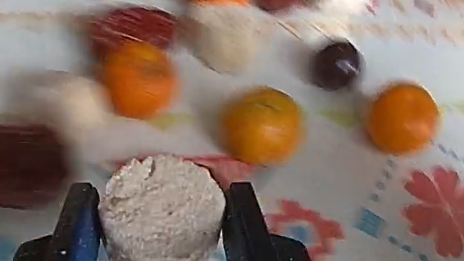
Input: In a depth map where nearer surfaces are rendered brighter, which of the tan crumbly puck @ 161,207 or the orange @ 261,121 would appear darker?
A: the tan crumbly puck
B: the orange
Output: B
Input: If the arm must stay on the far side of the orange @ 261,121 from the tan crumbly puck, which side of the orange @ 261,121 should it be on, right or left?
A: left
B: right
Output: B
Input: Would a camera move just long enough to touch the tan crumbly puck be too short to touch the orange @ 261,121?
A: no
B: yes
Output: B
Input: To get the tan crumbly puck sliding away from the orange @ 261,121, which side of it do I hit, right or left, camera view?
A: right
B: left
Output: A
